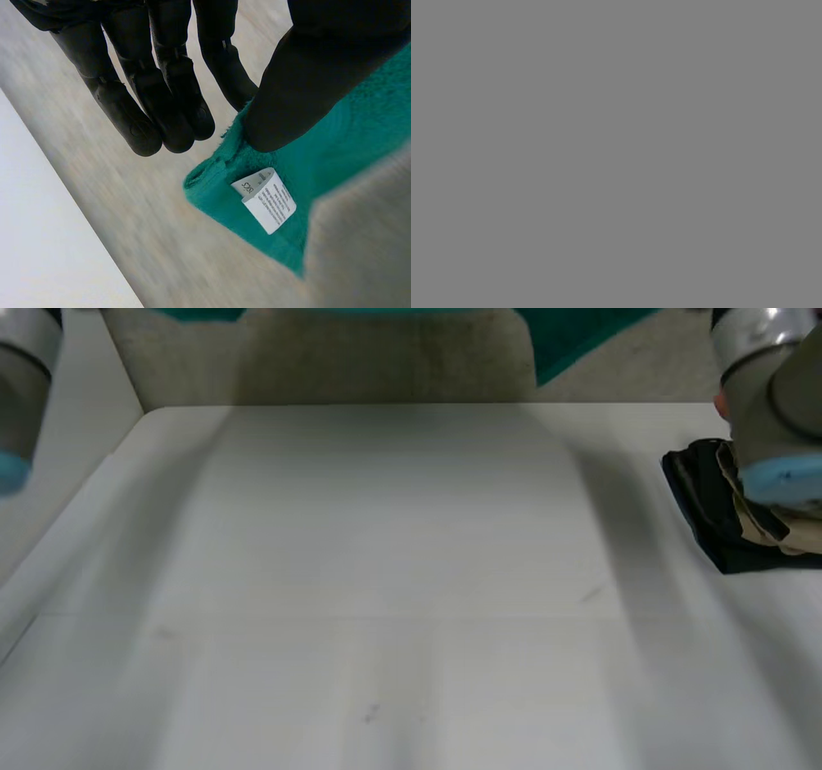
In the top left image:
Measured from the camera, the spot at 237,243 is 47.5 cm away.
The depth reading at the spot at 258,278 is 46.6 cm.
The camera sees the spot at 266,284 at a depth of 46.3 cm.
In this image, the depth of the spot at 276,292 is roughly 46.1 cm.
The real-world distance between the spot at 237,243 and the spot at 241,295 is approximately 9.7 cm.
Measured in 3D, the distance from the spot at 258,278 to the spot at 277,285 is 3.7 cm.
